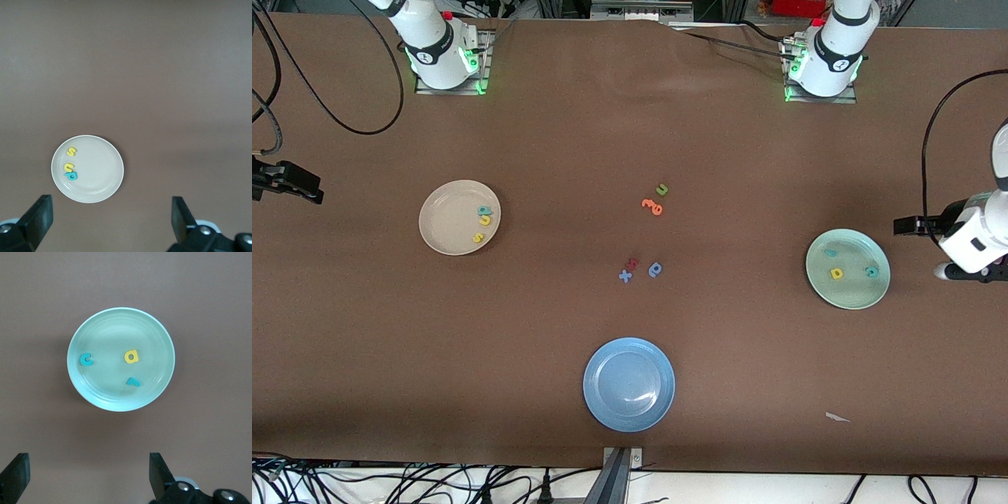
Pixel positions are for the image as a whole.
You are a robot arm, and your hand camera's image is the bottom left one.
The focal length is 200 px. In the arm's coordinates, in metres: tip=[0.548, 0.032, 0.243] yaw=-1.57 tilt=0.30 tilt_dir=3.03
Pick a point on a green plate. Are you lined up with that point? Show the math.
Green plate: pixel (112, 388)
Going straight down, the gripper lands at: (101, 364)
Gap right in the image: about 0.020 m
Gap up in the image: about -0.052 m
Image right, in the arm's axes = (cos(yaw), sin(yaw)) = (cos(-1.57), sin(-1.57)) = (0.001, -1.000)
Image up, in the arm's axes = (-sin(yaw), cos(yaw)) = (1.000, 0.001)
Move = gap right * image right + gap up * image up = 0.020 * (0.001, -1.000) + (-0.052) * (1.000, 0.001) = (-0.052, -0.020) m
New position = tip + move = (0.548, 0.032) + (-0.052, -0.020) = (0.496, 0.012) m
Length of the move = sqrt((-0.052)^2 + (-0.020)^2) = 0.056 m
Lined up (within 0.02 m)? 0.056 >= 0.02, so no
